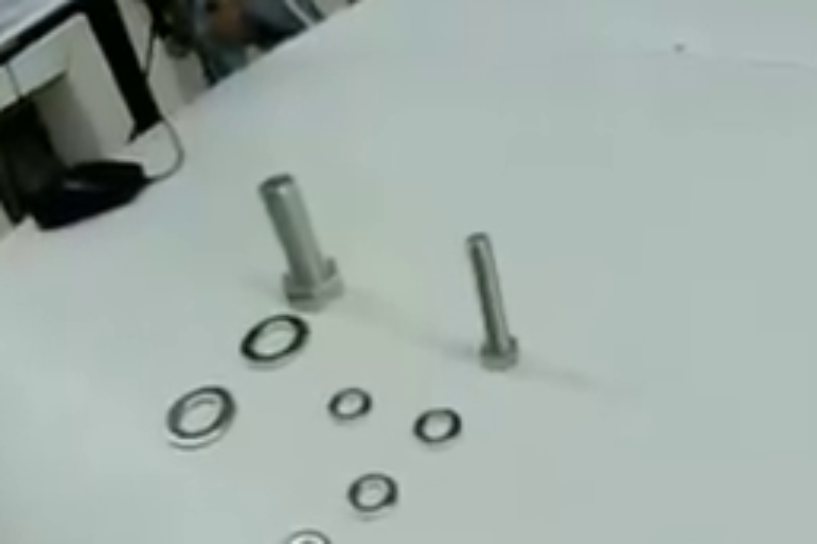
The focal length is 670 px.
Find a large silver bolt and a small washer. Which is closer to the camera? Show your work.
Large silver bolt: at (313, 281), depth ≈ 34.4 cm
Small washer: at (201, 411), depth ≈ 30.9 cm
Depths: 30.9 < 34.4
Closer to the camera: small washer
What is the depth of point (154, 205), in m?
0.524
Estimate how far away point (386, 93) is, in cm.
56.4
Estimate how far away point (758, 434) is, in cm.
20.3
